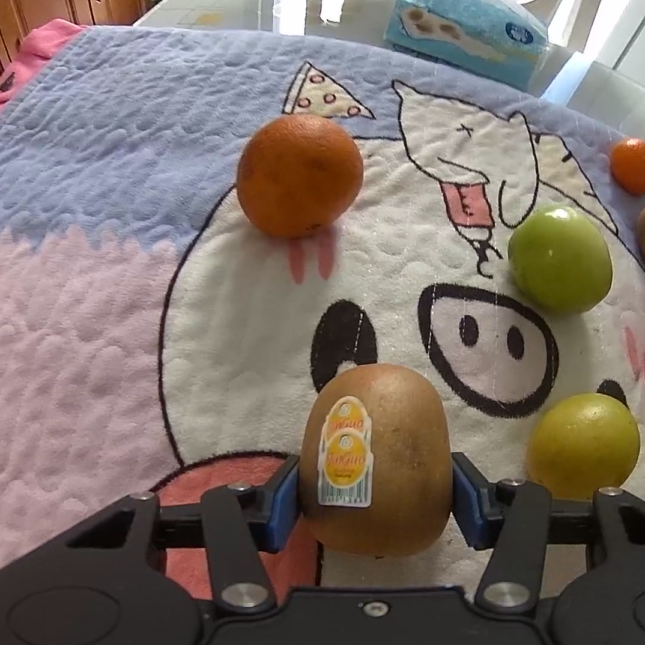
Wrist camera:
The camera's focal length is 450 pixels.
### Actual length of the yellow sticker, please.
about 1.3 inches

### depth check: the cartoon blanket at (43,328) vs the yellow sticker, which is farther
the cartoon blanket

